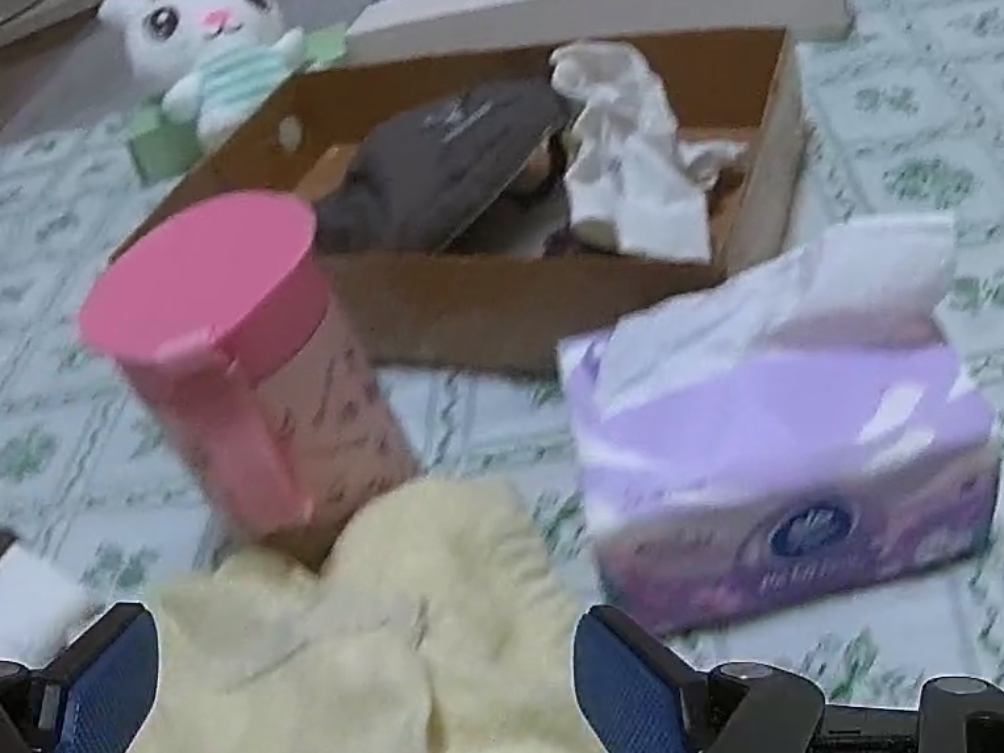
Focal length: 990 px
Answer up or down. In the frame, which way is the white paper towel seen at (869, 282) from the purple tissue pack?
up

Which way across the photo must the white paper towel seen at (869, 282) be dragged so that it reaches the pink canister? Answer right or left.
left

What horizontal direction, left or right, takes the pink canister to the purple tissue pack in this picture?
right

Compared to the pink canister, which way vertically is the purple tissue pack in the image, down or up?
down

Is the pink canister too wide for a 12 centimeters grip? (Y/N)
N

